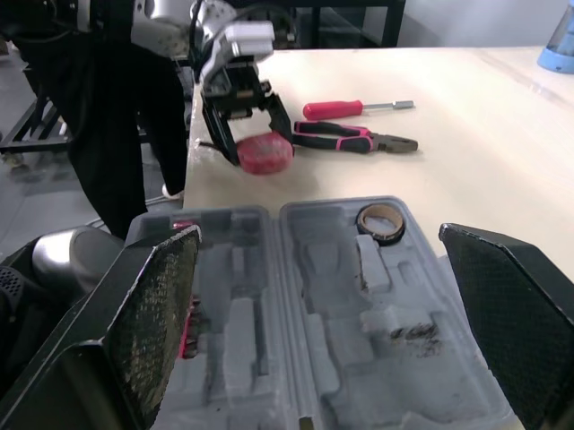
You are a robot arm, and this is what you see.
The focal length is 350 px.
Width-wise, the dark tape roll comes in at 4.2 centimetres.
